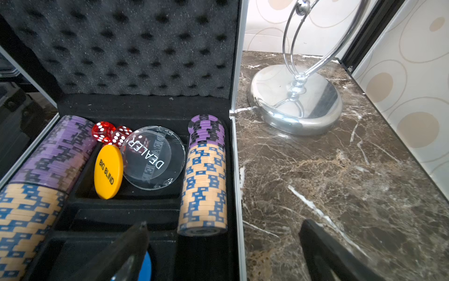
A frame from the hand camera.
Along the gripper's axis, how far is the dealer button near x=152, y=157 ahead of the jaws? 0.079 meters
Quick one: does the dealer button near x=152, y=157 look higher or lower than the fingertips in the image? higher
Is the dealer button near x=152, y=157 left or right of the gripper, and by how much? left 0.076 meters
